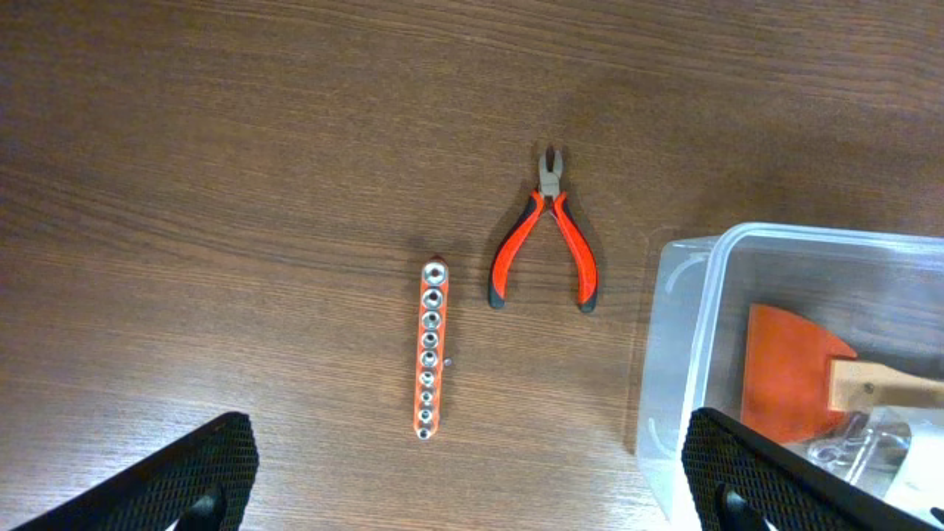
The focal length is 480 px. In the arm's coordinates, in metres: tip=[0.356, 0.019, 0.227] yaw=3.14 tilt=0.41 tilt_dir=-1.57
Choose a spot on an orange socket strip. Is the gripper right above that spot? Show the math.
Orange socket strip: pixel (434, 282)
Where the gripper would land: (472, 299)
Error right in the picture ≈ -0.025 m
Error up in the picture ≈ 0.013 m
Picture right, in the arm's axes = (cos(yaw), sin(yaw)) = (cos(3.14), sin(3.14)) = (-1.000, 0.002)
Picture up, in the arm's axes = (-sin(yaw), cos(yaw)) = (-0.002, -1.000)
Move = error right × picture right + error up × picture up = -0.025 × (-1.000, 0.002) + 0.013 × (-0.002, -1.000) = (0.025, -0.013) m
Target = tip + move = (0.356, 0.019) + (0.025, -0.013) = (0.381, 0.006) m
Distance to move = √(0.025² + (-0.013)²) = 0.028 m
Lined up (within 0.02 m)? 0.028 ≥ 0.02, so no
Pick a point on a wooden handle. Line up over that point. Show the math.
Wooden handle: pixel (866, 384)
Where the gripper would land: (472, 299)
Error right in the picture ≈ 0.264 m
Error up in the picture ≈ -0.053 m
Picture right, in the arm's axes = (cos(yaw), sin(yaw)) = (cos(3.14), sin(3.14)) = (-1.000, 0.002)
Picture up, in the arm's axes = (-sin(yaw), cos(yaw)) = (-0.002, -1.000)
Move = error right × picture right + error up × picture up = 0.264 × (-1.000, 0.002) + (-0.053) × (-0.002, -1.000) = (-0.264, 0.054) m
Target = tip + move = (0.356, 0.019) + (-0.264, 0.054) = (0.092, 0.073) m
Distance to move = √((-0.264)² + 0.054²) = 0.269 m
Lined up before moving (within 0.02 m)? 0.269 ≥ 0.02, so no
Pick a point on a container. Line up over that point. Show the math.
Container: pixel (857, 279)
Where the gripper would land: (472, 299)
Error right in the picture ≈ 0.270 m
Error up in the picture ≈ 0.016 m
Picture right, in the arm's axes = (cos(yaw), sin(yaw)) = (cos(3.14), sin(3.14)) = (-1.000, 0.002)
Picture up, in the arm's axes = (-sin(yaw), cos(yaw)) = (-0.002, -1.000)
Move = error right × picture right + error up × picture up = 0.270 × (-1.000, 0.002) + 0.016 × (-0.002, -1.000) = (-0.270, -0.015) m
Target = tip + move = (0.356, 0.019) + (-0.270, -0.015) = (0.086, 0.004) m
Distance to move = √((-0.270)² + (-0.015)²) = 0.270 m
Lined up before moving (within 0.02 m)? 0.270 ≥ 0.02, so no
